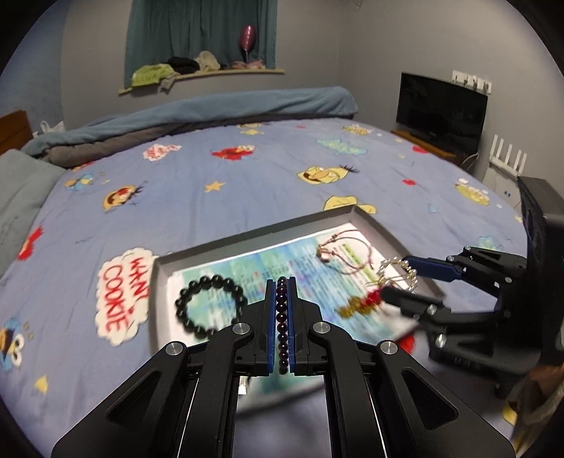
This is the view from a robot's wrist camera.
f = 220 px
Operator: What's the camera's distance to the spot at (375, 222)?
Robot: 28 centimeters
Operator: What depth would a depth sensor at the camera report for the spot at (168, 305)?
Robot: 22 centimeters
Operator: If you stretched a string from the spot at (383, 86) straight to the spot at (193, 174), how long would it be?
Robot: 185 centimeters
